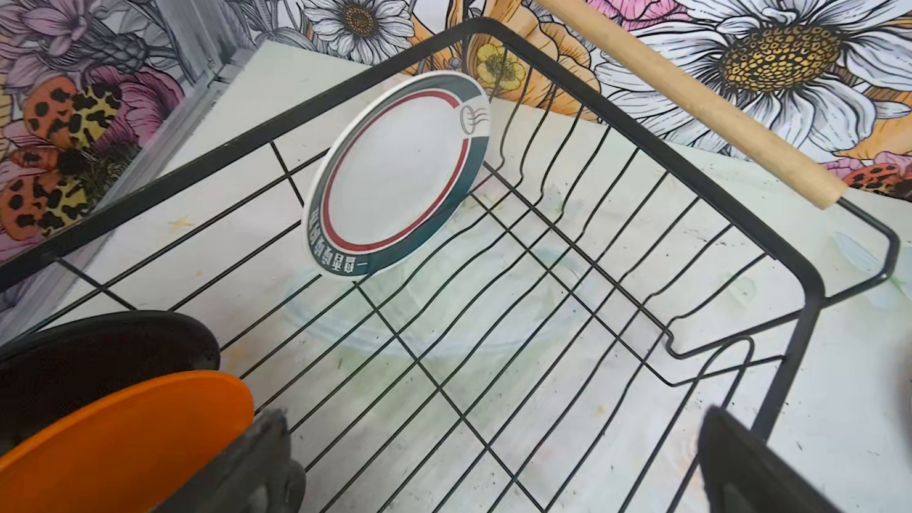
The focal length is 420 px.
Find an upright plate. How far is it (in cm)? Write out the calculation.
Location: (396, 172)
Endpoints: (320, 267), (473, 79)
Apparent size = √((473 - 320)² + (267 - 79)²) = 242 px
True size ≈ 17.3 cm
Distance = focal length × true size / apparent size = 420 × 17.3 / 242 = 30.0 cm
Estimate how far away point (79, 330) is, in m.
0.22
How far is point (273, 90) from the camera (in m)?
0.48
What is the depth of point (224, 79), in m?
0.51
